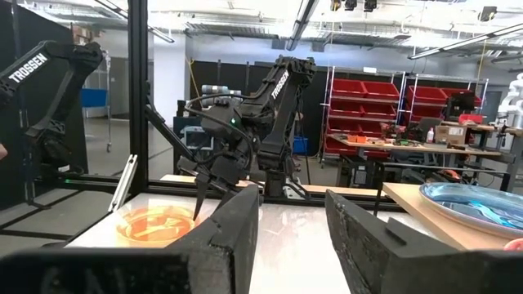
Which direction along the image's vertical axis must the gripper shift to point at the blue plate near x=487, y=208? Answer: down
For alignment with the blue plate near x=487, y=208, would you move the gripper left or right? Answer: right
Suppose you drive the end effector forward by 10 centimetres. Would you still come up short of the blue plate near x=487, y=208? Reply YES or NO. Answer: YES
